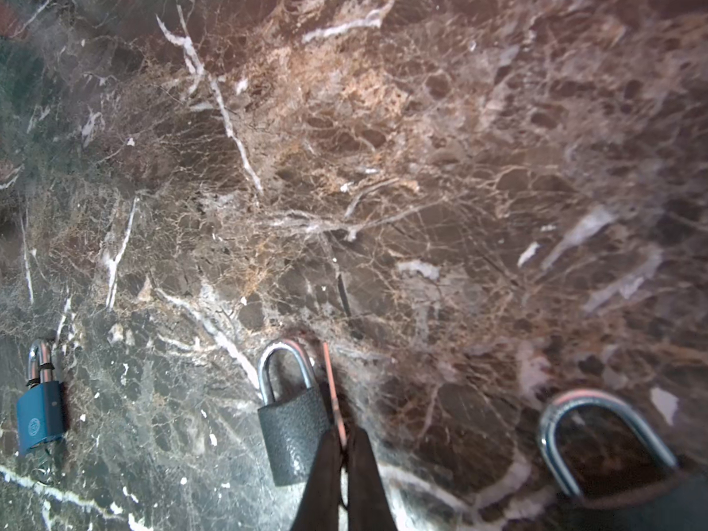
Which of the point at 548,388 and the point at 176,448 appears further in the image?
the point at 176,448

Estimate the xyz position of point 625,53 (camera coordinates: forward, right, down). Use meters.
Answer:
(0.098, 0.083, -0.061)

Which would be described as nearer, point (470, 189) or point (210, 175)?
point (470, 189)

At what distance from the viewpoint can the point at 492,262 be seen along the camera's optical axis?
4.09 inches

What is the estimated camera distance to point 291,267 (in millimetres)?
135

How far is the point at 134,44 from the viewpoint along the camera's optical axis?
216mm

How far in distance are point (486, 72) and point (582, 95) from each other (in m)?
0.03

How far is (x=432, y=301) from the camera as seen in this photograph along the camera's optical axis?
0.11 metres

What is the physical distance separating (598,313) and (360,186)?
0.09 meters

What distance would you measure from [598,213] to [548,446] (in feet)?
0.22

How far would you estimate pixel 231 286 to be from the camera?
0.15 m

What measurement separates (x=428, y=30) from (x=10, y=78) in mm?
454

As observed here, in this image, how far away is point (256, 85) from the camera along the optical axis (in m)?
0.16

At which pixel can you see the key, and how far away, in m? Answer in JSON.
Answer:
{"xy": [332, 391], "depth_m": 0.116}

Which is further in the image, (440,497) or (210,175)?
(210,175)

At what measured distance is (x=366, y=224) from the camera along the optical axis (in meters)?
0.12

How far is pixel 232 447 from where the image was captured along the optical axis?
13.5 cm

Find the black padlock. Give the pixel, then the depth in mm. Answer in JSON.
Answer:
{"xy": [294, 432], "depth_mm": 110}

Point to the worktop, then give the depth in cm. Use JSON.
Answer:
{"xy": [425, 183], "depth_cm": 11.7}

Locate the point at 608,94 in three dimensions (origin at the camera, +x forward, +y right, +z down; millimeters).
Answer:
(98, 79, -50)
